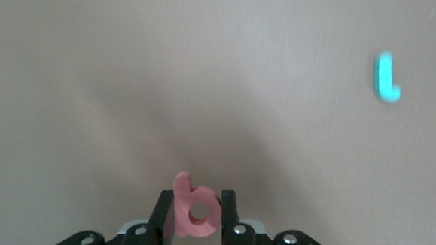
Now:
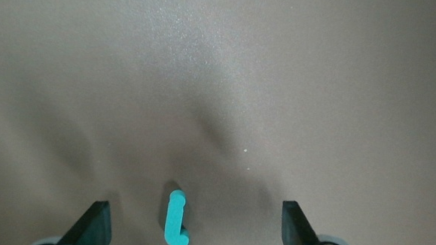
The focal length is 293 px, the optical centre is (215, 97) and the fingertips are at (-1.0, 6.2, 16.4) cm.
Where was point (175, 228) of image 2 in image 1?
[388, 83]
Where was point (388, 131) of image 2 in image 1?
out of view
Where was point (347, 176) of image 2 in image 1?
out of view
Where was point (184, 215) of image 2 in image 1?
[392, 72]
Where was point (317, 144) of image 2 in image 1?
out of view
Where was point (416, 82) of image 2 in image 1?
out of view
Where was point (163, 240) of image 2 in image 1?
[375, 99]
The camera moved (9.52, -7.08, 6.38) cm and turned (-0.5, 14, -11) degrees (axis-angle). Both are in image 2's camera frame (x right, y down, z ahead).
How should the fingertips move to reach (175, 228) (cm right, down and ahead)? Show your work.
Same point in image 1: (388, 83)
Lens distortion: small
Corrected for the turn = (388, 83) rotated by (0.5, -14, 11) degrees = (302, 105)
Shift in x = 302 - 175 = 127 px
Pixels from centre = 302 - 215 = 87 px
Depth = (focal length * move right - pixels from centre * move ahead) / shift = (293 * 9.52 - 87 * 6.38) / 127 = (2789.36 - 555.06) / 127 = 2234.3 / 127 = 17.6 cm
Right of the camera ≈ -2.5 cm
Down from the camera ≈ 8.0 cm
From the fingertips = (right, down, depth) - fingertips = (-2.5, 8.0, 17.6) - (-1.0, 6.2, 16.4) = (-1.5, 1.8, 1.2) cm
Between the fingers? no
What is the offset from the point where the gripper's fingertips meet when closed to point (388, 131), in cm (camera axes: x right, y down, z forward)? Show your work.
Same point in image 1: out of view, so can't triangulate
Depth by eye ≈ 19.3 cm
Right of the camera ≈ 11.6 cm
Down from the camera ≈ 2.3 cm
From the fingertips = (right, down, depth) - fingertips = (11.6, 2.3, 19.3) - (-1.0, 6.2, 16.4) = (12.6, -3.9, 2.9) cm
Between the fingers? no
